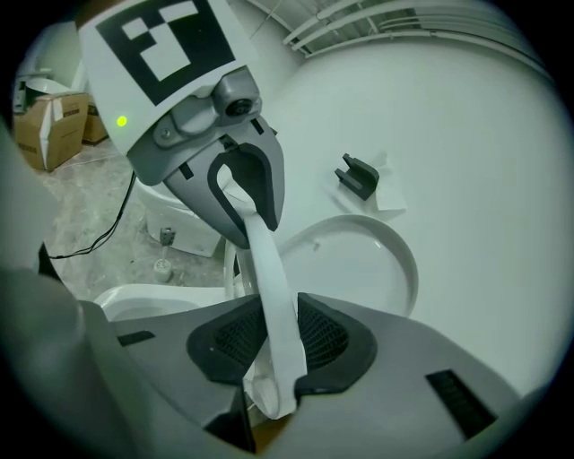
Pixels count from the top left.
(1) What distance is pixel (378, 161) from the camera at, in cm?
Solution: 41.6
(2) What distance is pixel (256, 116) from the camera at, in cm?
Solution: 9.4
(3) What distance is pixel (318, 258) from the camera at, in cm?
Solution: 37.4
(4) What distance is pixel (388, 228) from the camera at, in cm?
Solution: 26.4
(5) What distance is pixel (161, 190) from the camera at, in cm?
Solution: 70.5
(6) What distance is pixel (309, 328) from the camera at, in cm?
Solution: 8.0
